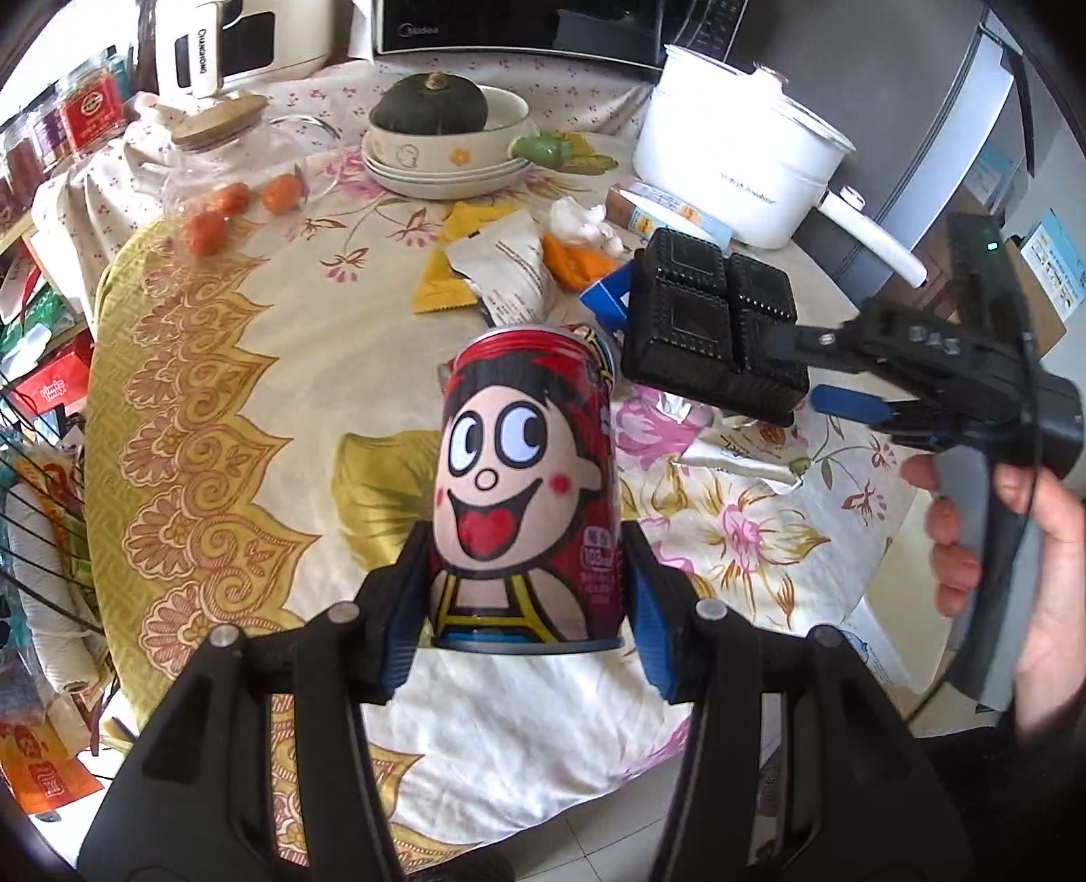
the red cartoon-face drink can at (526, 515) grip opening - 4.4 centimetres
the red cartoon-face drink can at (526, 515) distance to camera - 8.7 centimetres
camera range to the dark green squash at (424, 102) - 25.6 centimetres
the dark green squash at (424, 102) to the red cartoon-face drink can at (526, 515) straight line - 33.9 centimetres
